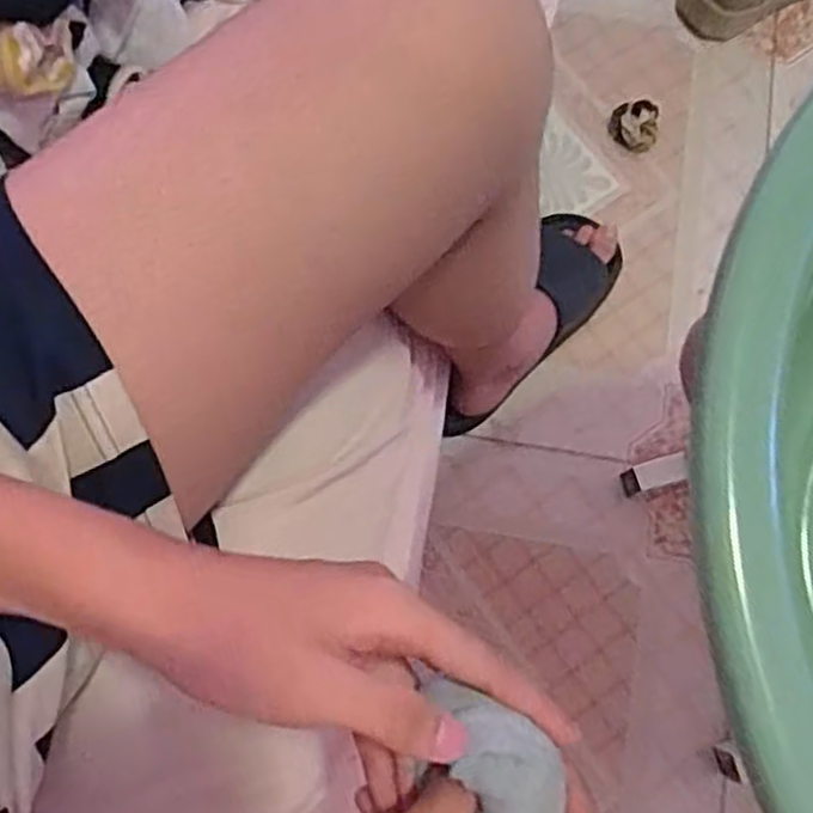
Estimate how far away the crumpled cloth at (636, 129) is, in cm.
88.9
